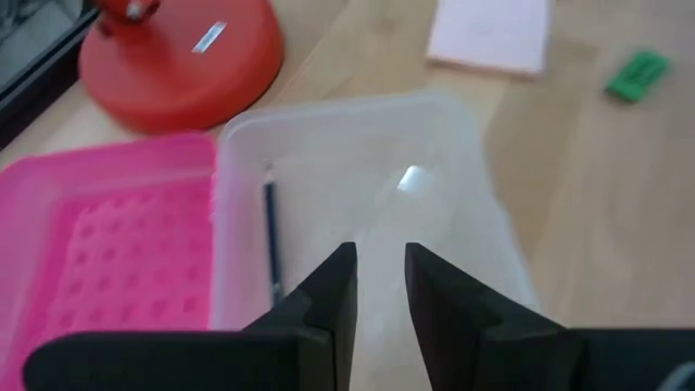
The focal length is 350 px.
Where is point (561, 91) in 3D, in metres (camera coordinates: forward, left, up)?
(0.227, -0.138, 0.070)

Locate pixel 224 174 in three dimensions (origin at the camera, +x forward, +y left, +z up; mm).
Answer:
(178, 64, 12)

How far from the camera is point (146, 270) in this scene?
0.641ft

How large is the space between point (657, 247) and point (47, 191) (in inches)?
13.47

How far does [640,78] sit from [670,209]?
0.087 m

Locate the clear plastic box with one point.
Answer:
[358,152]

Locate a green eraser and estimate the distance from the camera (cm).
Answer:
(636, 75), 21.9 cm

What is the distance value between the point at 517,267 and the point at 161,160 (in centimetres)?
20.2

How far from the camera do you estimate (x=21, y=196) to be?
0.653 feet

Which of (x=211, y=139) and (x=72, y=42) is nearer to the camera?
(x=211, y=139)

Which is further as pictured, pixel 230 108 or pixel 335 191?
pixel 230 108

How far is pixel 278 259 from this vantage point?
0.189 metres

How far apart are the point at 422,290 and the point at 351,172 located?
130 millimetres

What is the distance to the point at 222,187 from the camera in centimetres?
17.5

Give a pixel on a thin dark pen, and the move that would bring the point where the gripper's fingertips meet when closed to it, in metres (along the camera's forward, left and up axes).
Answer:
(269,235), offset (0.084, 0.054, -0.001)

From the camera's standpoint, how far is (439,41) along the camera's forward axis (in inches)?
9.60

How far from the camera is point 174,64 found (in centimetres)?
23.3

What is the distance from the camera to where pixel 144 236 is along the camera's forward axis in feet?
0.672

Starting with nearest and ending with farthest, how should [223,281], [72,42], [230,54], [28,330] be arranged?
[223,281], [28,330], [230,54], [72,42]

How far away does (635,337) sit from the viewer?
0.035 metres
